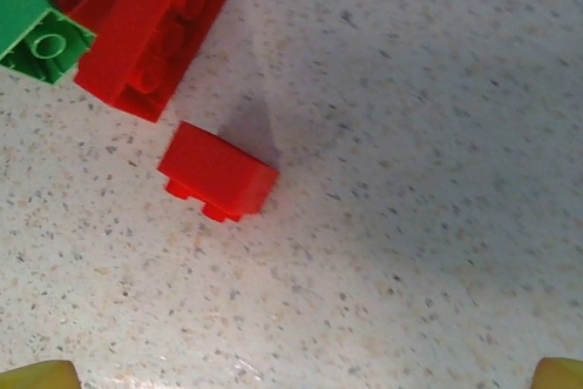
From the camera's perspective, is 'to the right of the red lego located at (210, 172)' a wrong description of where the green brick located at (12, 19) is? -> yes
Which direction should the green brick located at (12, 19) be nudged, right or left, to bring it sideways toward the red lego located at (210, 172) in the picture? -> right
